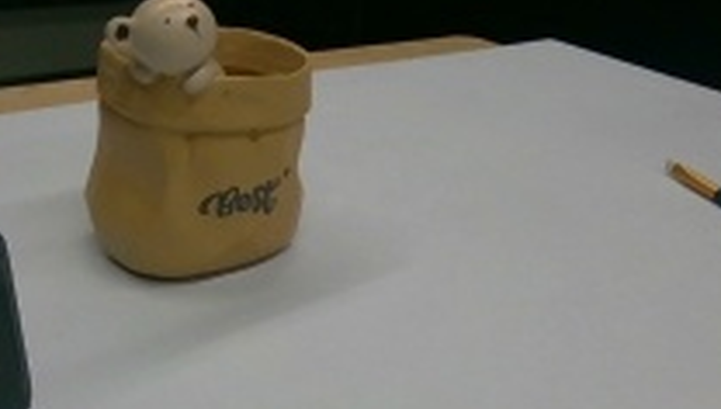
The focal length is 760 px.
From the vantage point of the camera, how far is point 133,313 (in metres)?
0.264

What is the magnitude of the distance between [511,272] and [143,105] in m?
0.166

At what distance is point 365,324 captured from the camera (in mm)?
275

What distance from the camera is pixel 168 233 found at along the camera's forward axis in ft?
0.890

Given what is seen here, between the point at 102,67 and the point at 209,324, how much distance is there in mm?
95

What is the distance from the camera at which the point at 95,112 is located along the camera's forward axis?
1.422ft

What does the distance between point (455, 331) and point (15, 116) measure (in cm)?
28.2

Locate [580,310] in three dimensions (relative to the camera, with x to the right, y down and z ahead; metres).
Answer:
(0.088, 0.043, 0.301)

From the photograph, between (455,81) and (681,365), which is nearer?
(681,365)

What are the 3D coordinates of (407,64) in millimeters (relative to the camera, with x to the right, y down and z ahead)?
(37, -109, 613)

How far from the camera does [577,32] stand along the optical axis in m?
1.407

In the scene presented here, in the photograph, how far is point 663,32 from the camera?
1256 mm

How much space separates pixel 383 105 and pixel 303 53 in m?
0.216

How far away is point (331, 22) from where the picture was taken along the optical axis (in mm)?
2837

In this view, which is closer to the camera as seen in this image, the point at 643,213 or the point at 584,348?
the point at 584,348

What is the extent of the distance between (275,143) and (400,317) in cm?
7.9

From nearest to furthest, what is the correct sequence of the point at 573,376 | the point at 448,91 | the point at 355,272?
the point at 573,376
the point at 355,272
the point at 448,91

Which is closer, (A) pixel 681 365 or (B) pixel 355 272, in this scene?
(A) pixel 681 365

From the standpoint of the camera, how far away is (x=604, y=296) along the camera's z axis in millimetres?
313

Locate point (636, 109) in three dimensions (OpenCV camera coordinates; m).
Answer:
(0.204, -0.069, 0.573)

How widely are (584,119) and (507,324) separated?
0.286 meters

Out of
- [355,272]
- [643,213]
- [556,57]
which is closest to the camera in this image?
[355,272]

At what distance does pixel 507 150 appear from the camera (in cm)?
46.0
